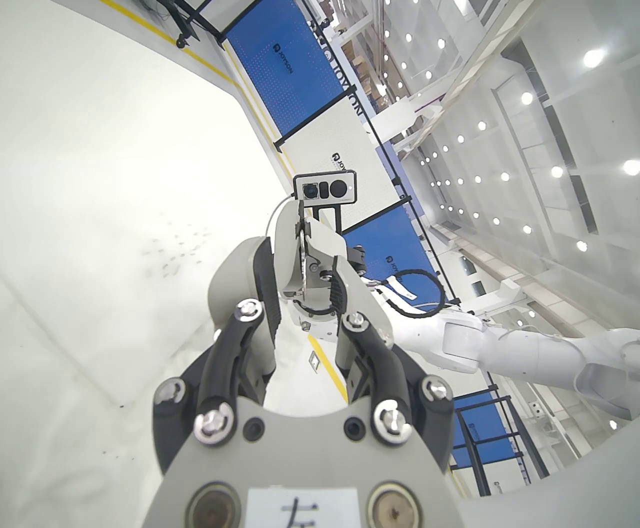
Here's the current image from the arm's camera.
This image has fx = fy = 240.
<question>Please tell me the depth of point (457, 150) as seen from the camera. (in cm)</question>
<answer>545.7</answer>
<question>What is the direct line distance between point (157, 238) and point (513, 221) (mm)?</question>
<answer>6545</answer>
